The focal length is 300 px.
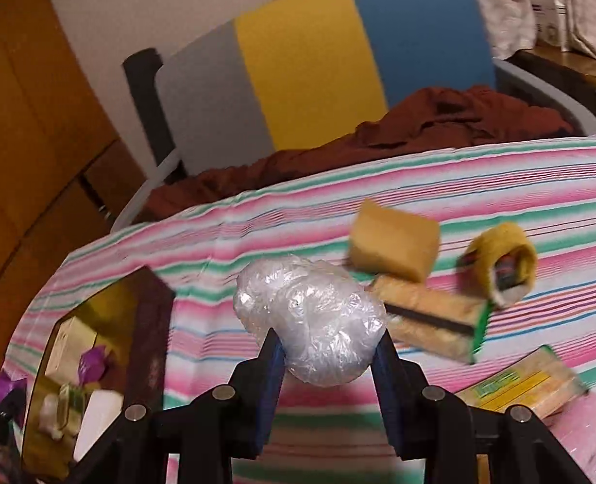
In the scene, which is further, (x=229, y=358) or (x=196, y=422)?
(x=229, y=358)

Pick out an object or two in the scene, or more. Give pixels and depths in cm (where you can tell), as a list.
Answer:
- gold tin (50, 403)
- rust-red cloth (431, 121): 47.9 cm
- purple packet (6, 384)
- yellow roll (504, 262): 17.4 cm

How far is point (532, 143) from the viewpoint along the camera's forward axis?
0.322 meters

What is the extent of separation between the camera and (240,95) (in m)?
0.878

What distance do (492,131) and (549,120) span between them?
13.0cm

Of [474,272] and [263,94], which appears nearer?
[474,272]

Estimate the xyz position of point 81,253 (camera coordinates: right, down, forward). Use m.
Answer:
(-0.630, 0.024, 0.702)

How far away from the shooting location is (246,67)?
825 mm

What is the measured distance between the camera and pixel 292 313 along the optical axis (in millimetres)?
113

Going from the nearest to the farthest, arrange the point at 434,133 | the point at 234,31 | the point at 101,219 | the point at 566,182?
the point at 566,182 → the point at 434,133 → the point at 234,31 → the point at 101,219

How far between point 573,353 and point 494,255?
107 millimetres

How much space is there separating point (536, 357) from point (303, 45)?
36.08 inches

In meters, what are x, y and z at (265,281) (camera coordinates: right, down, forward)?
(-0.014, 0.017, 0.127)

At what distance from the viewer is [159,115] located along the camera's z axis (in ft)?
3.459

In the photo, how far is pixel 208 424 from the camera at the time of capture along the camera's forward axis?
6.3cm

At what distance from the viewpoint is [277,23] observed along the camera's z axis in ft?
2.422

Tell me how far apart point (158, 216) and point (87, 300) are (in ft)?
0.893

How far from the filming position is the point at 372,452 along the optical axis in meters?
0.161
